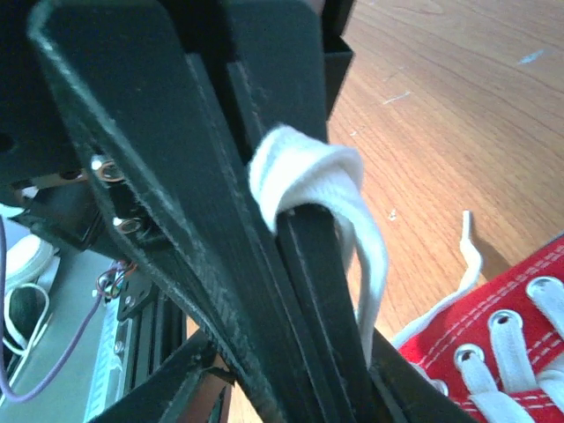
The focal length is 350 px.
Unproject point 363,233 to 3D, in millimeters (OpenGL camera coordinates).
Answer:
(14, -4, -59)

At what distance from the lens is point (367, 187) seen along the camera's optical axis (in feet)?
0.786

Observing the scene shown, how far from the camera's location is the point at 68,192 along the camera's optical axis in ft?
1.195

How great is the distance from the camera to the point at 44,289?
2.119ft

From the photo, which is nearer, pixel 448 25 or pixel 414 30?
pixel 448 25

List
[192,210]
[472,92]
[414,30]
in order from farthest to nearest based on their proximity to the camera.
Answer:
[414,30] > [472,92] > [192,210]

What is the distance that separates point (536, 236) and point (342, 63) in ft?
0.412

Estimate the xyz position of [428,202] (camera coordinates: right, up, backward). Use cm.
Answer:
(8.6, 0.5, -20.2)

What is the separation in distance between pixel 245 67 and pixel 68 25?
2.6 centimetres

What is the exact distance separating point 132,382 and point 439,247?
1.003ft

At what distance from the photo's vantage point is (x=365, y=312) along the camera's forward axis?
0.223 feet

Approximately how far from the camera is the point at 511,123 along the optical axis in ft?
0.619

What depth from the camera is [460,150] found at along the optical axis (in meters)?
0.203

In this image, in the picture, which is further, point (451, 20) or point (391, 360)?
point (451, 20)

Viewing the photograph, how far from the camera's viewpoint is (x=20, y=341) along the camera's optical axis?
1.938 feet

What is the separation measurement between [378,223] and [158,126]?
187 mm

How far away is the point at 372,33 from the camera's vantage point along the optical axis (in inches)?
12.86
